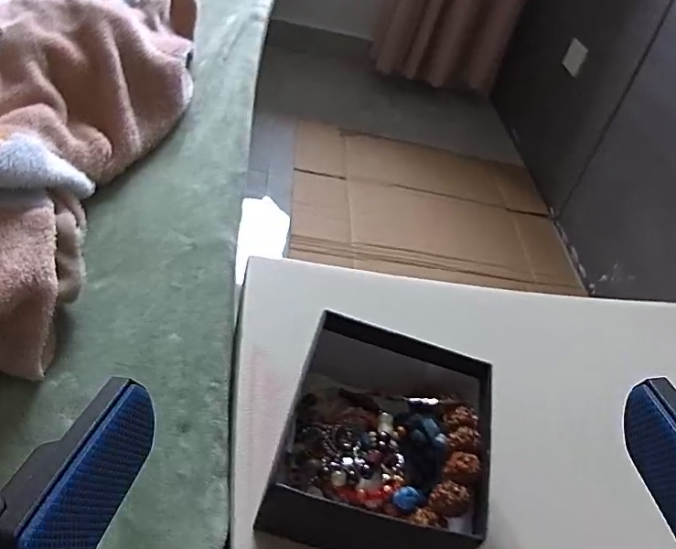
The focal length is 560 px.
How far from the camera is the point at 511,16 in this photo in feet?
5.160

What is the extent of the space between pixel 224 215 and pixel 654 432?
0.389 m

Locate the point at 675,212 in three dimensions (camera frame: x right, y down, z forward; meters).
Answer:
(0.650, -0.107, 0.944)

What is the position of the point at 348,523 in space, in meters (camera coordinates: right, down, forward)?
(0.003, 0.115, 0.241)

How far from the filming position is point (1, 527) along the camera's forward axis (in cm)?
6.7

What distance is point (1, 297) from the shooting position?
262 millimetres

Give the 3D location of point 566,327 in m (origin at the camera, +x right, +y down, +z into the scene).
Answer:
(0.189, 0.047, 0.442)

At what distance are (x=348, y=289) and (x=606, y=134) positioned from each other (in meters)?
1.048

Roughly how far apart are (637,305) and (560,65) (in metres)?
1.165

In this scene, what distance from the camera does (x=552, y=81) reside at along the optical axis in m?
1.439

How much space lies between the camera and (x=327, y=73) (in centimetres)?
167.7

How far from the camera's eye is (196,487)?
0.923 feet

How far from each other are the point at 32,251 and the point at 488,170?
1.369 m

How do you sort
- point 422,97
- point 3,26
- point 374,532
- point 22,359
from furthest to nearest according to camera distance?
point 422,97 → point 3,26 → point 22,359 → point 374,532

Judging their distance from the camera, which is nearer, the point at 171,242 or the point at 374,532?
the point at 374,532

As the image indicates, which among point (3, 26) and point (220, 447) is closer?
point (220, 447)

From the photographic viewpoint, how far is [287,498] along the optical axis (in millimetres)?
235

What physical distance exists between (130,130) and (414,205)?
923 mm

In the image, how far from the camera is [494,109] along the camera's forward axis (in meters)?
1.811

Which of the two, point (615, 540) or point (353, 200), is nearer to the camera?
point (615, 540)

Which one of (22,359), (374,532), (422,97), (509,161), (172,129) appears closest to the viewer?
(374,532)

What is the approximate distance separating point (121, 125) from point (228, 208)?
0.115 m

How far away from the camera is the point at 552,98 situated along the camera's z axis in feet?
4.727
